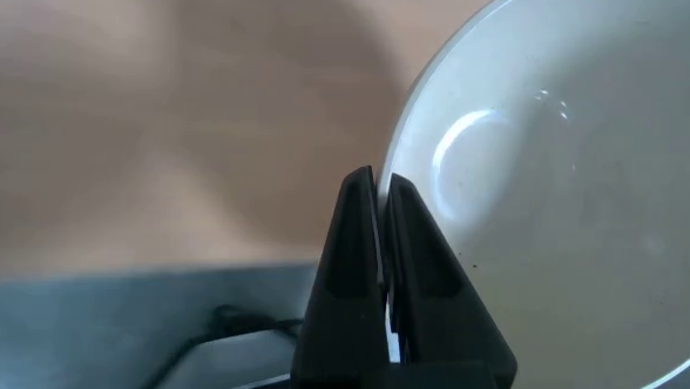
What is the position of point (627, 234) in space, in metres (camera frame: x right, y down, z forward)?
(0.126, 0.018, 0.166)

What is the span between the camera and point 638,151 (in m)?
0.16

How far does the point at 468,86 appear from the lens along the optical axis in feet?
0.48

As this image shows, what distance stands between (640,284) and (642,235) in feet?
0.07

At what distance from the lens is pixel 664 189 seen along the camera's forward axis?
15.8cm

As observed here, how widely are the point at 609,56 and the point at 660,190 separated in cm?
6.3

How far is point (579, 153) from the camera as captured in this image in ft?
0.56

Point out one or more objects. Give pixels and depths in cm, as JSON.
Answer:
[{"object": "bowl", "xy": [562, 196], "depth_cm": 17.6}]

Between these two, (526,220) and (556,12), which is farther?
(526,220)

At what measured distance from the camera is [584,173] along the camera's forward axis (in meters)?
0.17

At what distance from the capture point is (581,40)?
0.14 m

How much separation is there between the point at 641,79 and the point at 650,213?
0.188 ft

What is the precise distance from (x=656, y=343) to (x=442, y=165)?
110 mm

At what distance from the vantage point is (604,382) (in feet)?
0.47

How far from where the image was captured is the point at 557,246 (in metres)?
0.18

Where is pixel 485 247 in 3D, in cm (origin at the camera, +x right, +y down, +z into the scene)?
(6.5, 2.5, 17.6)
